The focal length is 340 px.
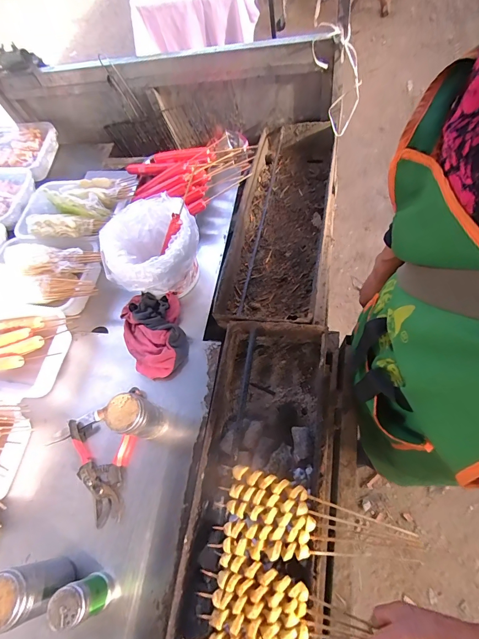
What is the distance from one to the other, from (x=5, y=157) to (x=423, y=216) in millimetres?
1140

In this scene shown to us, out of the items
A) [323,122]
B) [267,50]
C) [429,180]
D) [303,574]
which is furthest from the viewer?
[323,122]

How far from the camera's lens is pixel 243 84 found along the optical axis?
86.0 centimetres

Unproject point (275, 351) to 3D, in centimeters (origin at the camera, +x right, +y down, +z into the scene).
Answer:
(7.5, 6.8, 70.4)

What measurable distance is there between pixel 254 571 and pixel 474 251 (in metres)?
0.50

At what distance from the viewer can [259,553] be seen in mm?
488

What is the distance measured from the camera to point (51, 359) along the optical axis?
0.67m

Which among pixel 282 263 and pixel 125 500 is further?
pixel 282 263

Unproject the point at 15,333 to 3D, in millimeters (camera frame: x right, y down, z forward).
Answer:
(-481, 30, 719)

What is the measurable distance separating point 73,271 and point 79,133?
1.977 ft

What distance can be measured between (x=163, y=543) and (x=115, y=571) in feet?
0.31

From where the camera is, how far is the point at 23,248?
0.72 meters

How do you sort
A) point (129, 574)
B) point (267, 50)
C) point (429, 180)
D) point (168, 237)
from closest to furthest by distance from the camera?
point (429, 180)
point (129, 574)
point (168, 237)
point (267, 50)

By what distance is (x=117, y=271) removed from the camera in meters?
0.65

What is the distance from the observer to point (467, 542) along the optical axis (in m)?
1.03

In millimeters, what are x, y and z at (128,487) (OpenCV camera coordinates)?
(-199, 302, 602)

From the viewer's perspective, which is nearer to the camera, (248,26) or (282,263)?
(282,263)

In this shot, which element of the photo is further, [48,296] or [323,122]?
[323,122]

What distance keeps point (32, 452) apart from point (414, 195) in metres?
0.76

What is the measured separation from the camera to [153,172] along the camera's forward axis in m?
0.87

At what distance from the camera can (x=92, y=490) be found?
23.56 inches

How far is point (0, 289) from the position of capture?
0.74 metres

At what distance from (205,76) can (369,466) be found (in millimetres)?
1269
